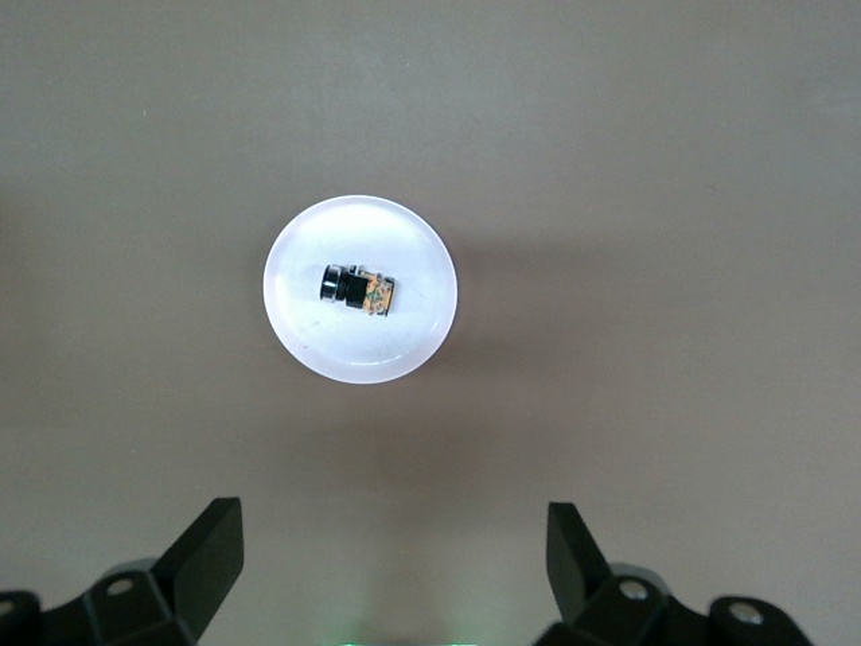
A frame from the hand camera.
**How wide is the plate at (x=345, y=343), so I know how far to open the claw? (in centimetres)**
18.4 cm or so.

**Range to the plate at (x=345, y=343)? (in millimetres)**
Approximately 530 mm.

